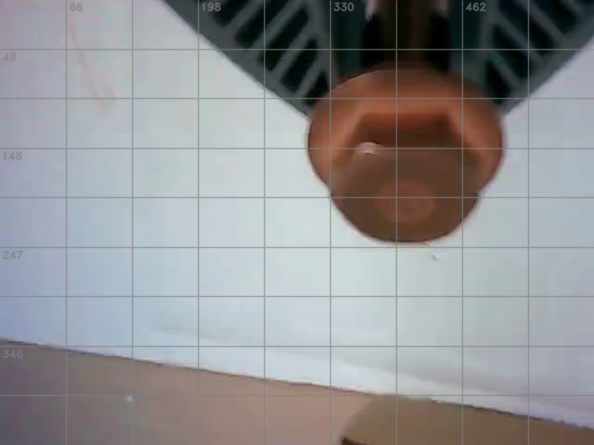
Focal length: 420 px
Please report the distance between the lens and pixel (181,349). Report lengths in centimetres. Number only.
32
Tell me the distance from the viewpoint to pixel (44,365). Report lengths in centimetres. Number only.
28
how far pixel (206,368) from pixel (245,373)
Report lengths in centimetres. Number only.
3
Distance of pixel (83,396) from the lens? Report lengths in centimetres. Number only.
29
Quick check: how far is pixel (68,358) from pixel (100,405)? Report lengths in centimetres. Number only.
4
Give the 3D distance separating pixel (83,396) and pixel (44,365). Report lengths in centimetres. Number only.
3
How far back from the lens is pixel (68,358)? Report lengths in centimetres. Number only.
29
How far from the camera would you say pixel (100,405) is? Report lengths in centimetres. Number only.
29
